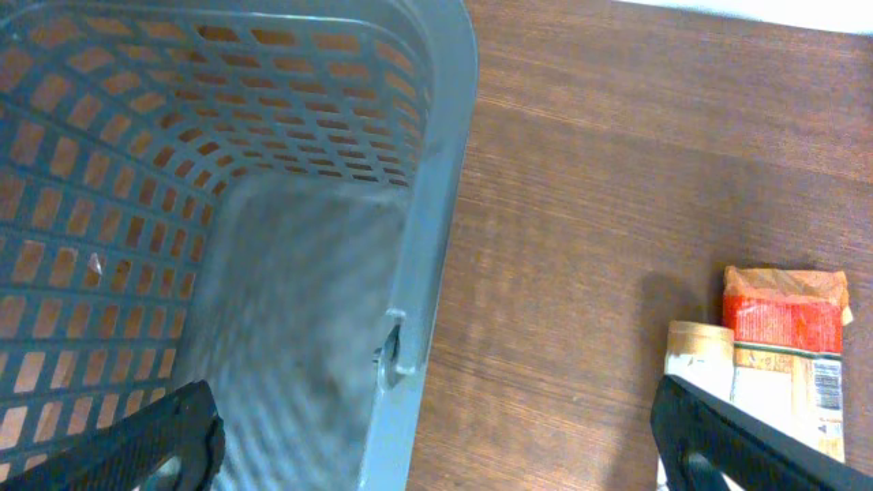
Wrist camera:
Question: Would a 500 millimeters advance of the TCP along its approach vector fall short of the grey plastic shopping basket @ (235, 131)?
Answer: No.

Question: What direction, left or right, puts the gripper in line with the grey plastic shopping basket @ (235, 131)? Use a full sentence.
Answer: To bring the tool in line with the grey plastic shopping basket @ (235, 131), nudge it left.

